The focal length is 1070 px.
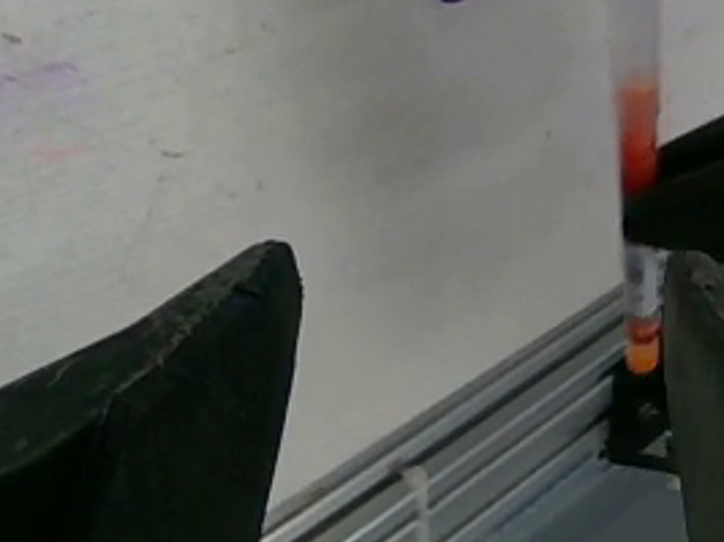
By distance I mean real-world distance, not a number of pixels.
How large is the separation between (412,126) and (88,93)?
115 mm

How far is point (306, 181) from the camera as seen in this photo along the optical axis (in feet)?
1.093

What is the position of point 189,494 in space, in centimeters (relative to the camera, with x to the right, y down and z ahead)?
(-1.6, 2.1, 10.9)

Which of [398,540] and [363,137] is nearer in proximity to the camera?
[363,137]

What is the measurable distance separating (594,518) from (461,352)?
211mm

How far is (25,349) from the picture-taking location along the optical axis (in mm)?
299

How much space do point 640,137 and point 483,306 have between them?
0.621 feet

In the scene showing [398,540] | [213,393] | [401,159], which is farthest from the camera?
[398,540]

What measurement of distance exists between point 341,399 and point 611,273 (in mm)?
154

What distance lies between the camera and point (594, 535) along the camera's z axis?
0.604 m

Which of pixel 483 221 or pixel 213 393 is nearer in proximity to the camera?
pixel 213 393

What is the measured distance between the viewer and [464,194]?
1.266ft

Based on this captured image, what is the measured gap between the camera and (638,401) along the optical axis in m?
0.546

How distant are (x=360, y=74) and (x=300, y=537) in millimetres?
191

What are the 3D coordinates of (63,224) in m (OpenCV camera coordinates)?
(-0.075, -0.013, 0.288)

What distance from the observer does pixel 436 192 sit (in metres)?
0.376

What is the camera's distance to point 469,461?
48.2 centimetres

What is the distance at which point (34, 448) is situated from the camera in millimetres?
86

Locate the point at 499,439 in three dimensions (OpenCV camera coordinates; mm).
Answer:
(63, 76, 489)

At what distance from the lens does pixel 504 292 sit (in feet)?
1.419

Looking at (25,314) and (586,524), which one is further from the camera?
(586,524)

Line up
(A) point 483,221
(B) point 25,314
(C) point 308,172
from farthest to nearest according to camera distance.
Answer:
(A) point 483,221, (C) point 308,172, (B) point 25,314

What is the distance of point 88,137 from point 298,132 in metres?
0.066
